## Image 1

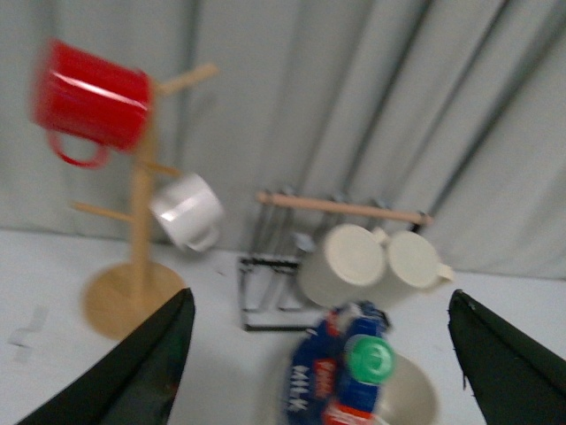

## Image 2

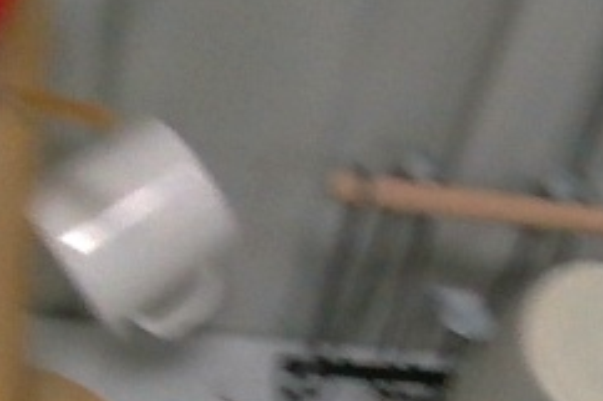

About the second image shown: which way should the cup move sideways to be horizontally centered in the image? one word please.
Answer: Right.
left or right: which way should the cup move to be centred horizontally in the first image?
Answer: Right.
